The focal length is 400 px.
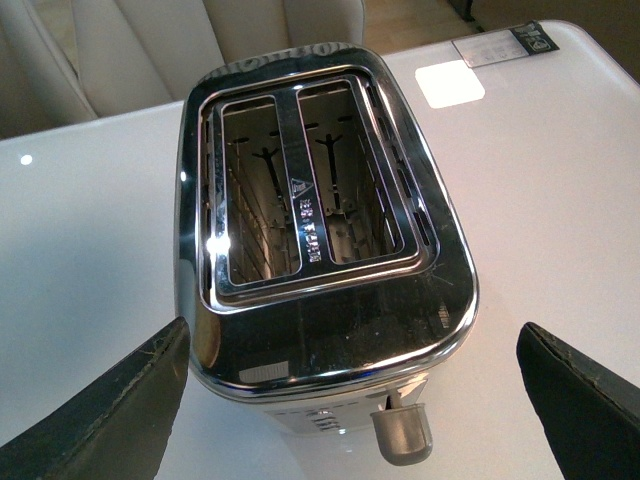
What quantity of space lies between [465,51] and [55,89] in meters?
0.626

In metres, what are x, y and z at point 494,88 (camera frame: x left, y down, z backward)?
(-0.239, -0.213, -0.541)

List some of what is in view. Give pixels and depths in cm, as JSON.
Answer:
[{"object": "dark printed label", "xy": [505, 42], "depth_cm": 58.8}, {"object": "small triangular warning sign", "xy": [296, 187], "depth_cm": 22.7}, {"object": "toaster", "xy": [321, 251], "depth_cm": 20.1}, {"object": "table", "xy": [559, 199], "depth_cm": 43.7}, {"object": "metal strip", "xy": [302, 216], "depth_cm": 21.5}]

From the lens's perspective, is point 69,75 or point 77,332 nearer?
point 77,332

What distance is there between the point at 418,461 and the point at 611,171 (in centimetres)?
42.3

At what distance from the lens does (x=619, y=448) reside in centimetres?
7.1

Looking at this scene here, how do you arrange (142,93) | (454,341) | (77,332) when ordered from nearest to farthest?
(454,341)
(77,332)
(142,93)

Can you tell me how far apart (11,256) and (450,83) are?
2.001ft

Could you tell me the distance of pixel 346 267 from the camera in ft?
0.645

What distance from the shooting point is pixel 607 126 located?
0.486 meters

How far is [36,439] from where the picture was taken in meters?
0.061

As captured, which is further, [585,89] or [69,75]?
[69,75]

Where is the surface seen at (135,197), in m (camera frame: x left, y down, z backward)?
(0.235, -0.060, -0.506)

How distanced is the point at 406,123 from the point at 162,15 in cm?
62.5

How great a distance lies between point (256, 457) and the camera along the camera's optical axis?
1.069ft

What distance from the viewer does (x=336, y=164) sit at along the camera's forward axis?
0.342 metres

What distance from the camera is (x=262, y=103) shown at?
28.1 cm

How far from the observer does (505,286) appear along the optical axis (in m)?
0.387
